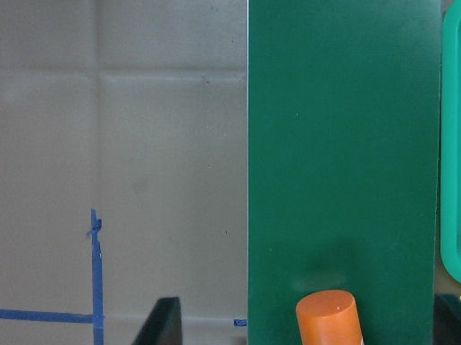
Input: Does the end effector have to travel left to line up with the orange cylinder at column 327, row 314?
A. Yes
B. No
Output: B
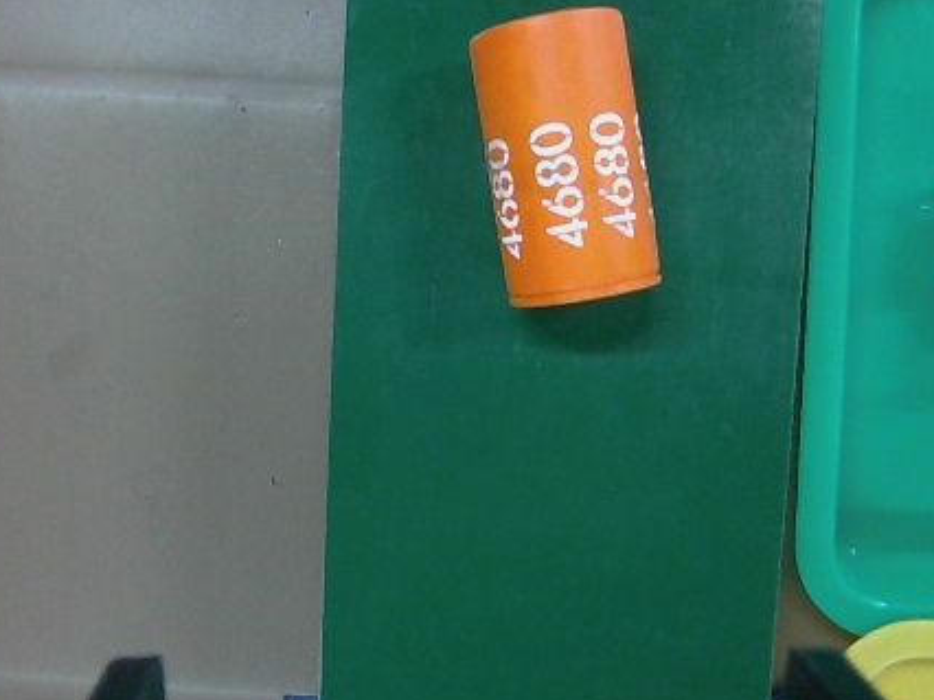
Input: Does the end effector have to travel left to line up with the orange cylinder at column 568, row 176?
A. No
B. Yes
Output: A
